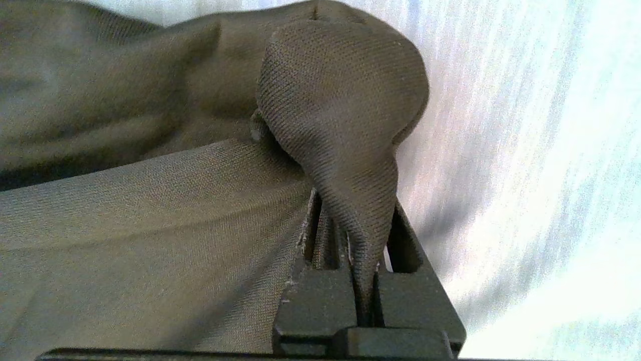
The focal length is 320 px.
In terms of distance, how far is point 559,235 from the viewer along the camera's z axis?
0.13 m

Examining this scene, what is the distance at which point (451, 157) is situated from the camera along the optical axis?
12.4 centimetres

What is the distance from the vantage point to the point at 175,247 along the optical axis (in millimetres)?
127

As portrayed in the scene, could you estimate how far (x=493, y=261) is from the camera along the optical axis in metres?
0.13

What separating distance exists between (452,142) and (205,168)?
93 mm

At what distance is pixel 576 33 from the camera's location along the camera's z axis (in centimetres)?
11.1

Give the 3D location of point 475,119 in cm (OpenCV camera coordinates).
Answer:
(5.8, -2.3, 12.1)

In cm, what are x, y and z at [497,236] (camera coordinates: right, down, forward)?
(7.0, 2.2, 12.8)

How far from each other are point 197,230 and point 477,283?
11.6 cm

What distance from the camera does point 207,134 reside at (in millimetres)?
125

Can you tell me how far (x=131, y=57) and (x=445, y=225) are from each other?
13.3 cm

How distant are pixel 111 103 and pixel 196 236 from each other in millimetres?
58

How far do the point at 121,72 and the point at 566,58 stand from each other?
157 mm

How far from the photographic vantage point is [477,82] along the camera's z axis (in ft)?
0.39

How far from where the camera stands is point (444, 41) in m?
0.12

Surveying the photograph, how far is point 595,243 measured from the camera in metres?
0.12

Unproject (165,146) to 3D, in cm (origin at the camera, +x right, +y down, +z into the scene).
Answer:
(-6.2, -1.4, 12.7)

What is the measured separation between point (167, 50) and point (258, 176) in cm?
5.4
